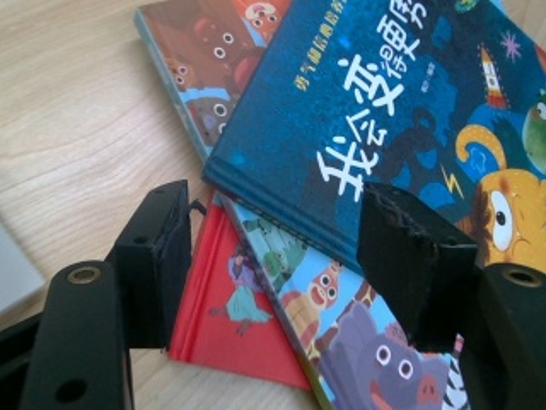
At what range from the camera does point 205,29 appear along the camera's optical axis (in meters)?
0.174

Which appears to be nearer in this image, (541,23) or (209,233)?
(209,233)

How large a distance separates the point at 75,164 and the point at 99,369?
0.134m

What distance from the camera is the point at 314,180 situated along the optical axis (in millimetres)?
177

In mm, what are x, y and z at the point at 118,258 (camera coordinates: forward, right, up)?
(69, -30, -10)

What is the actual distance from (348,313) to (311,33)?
0.142 meters

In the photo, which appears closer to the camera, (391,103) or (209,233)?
(209,233)

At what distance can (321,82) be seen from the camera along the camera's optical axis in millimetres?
189

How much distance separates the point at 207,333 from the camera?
0.159 m

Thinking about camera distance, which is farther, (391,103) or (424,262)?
(391,103)

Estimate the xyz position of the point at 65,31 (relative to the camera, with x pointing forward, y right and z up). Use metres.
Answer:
(0.165, -0.098, 0.082)

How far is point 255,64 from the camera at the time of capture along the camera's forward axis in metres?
0.183

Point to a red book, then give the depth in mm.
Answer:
[226,315], 165 mm

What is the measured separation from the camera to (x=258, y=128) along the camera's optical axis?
168 mm

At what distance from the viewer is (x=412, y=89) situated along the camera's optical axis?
218mm

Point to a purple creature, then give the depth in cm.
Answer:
(355, 342), 18.1 cm

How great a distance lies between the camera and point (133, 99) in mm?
174

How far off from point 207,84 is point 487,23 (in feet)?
0.682

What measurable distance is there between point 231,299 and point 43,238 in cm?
8.5
